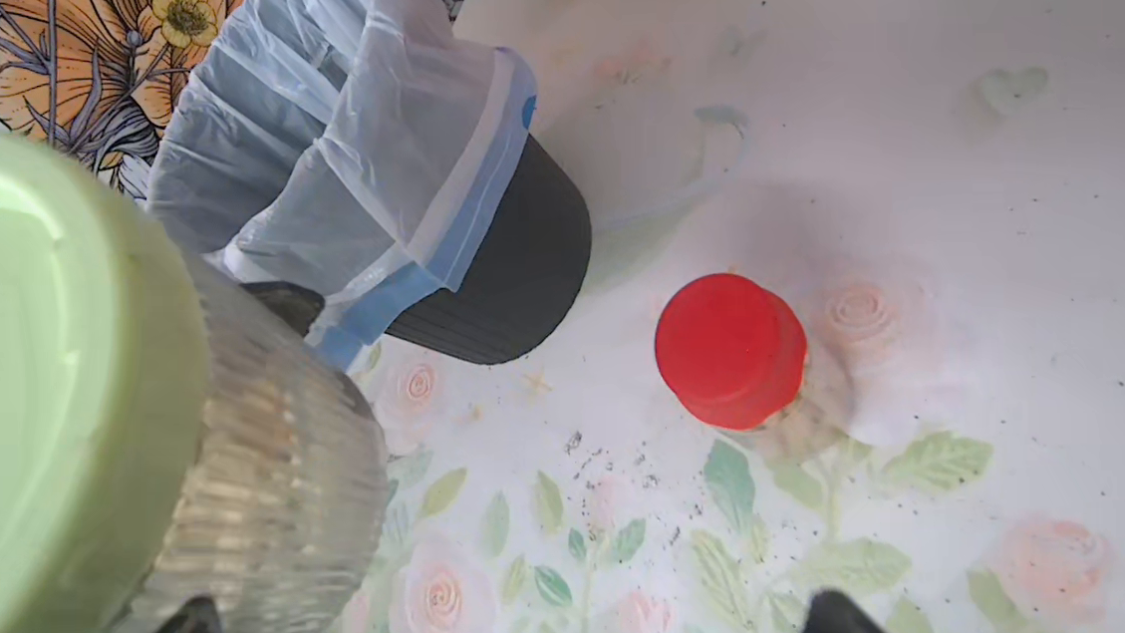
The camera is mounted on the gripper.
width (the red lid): 2.6 in
